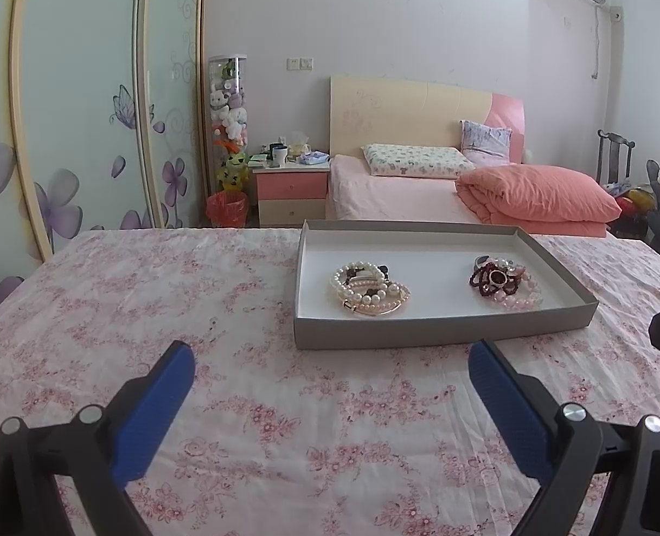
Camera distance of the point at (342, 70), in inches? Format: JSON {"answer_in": 76.9}
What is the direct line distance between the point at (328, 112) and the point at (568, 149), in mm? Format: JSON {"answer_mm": 2135}
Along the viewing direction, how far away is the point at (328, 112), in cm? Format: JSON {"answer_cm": 209.8}
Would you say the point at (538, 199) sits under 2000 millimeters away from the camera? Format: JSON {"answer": true}
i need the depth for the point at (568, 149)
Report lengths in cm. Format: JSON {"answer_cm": 225.7}
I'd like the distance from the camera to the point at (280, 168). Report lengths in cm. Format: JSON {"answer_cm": 193.3}
